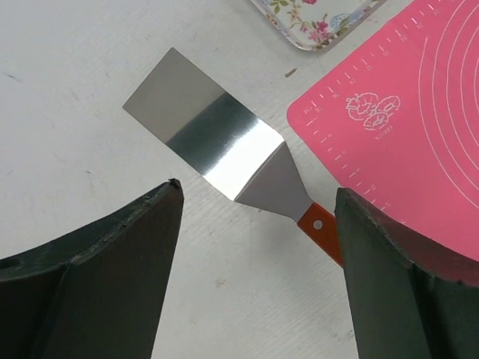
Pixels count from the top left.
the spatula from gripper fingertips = 200 millimeters.
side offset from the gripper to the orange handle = Right by 40 millimeters.
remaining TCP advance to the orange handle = 60 millimeters.
